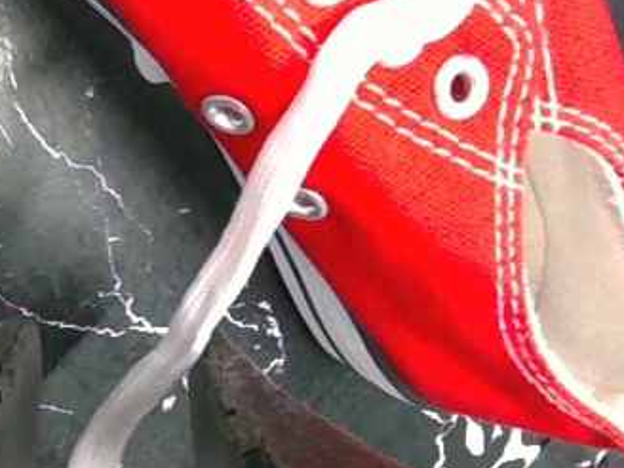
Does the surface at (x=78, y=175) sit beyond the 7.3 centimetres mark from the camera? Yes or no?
Yes

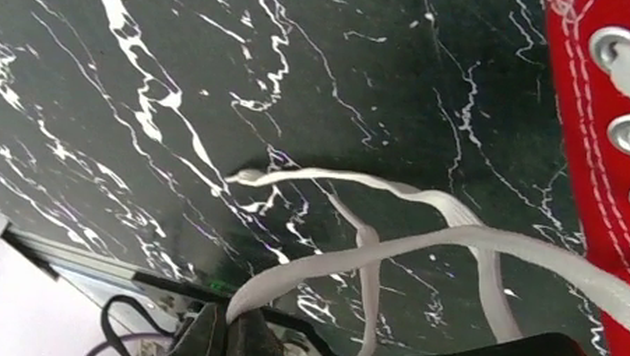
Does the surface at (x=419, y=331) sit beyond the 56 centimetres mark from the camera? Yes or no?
No

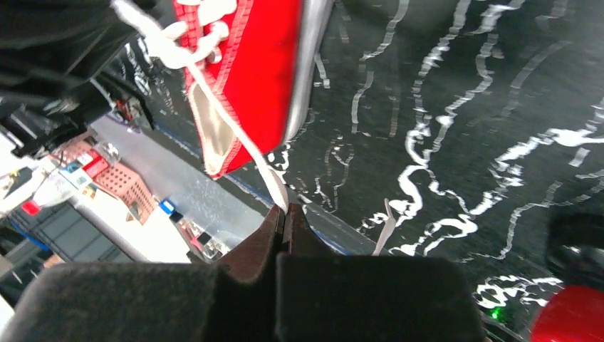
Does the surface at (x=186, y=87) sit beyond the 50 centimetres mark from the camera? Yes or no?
No

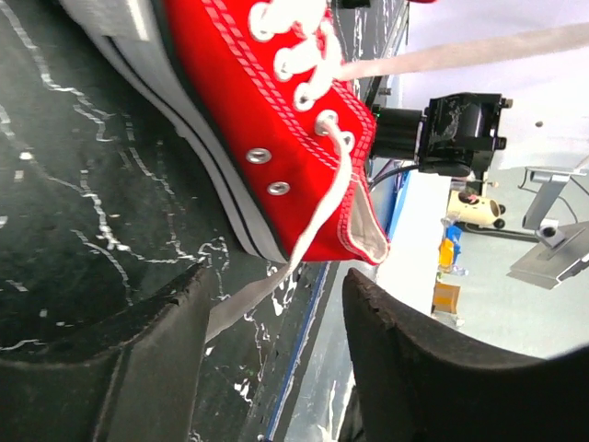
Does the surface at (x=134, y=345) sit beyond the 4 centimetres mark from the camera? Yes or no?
Yes

